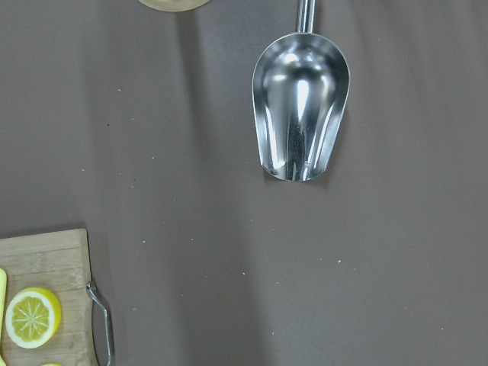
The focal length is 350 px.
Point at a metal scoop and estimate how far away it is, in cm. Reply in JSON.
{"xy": [300, 107], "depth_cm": 36.4}
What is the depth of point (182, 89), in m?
0.407
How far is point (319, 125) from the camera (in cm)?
36.1
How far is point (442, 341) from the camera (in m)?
0.355
